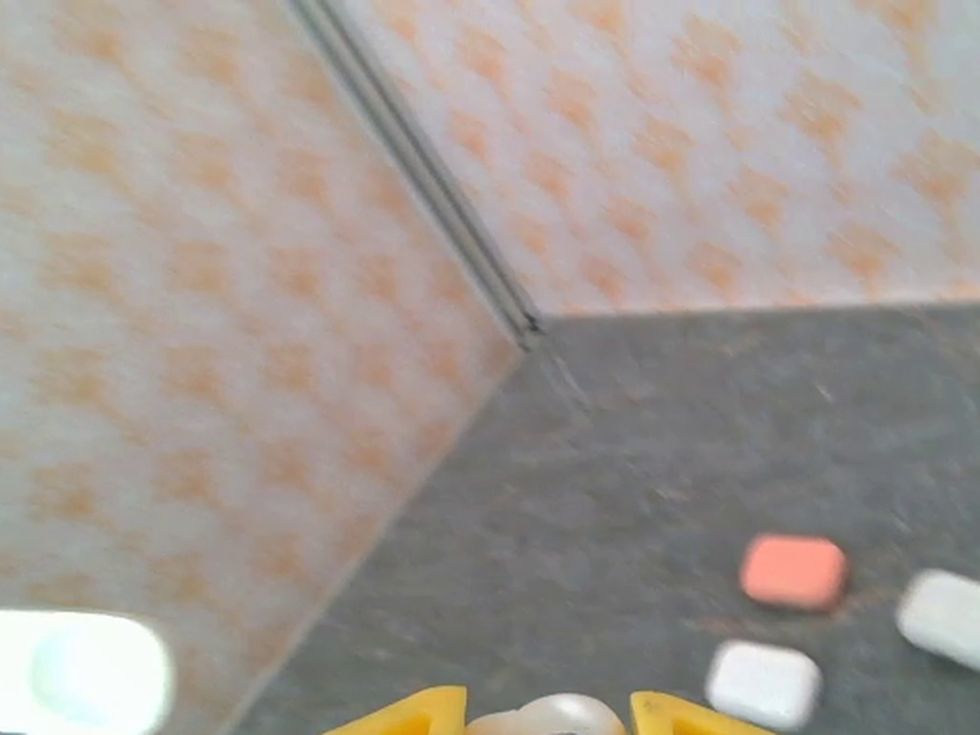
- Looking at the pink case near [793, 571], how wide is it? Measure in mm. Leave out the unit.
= 61
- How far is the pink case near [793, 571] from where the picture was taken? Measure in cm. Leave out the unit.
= 44.7
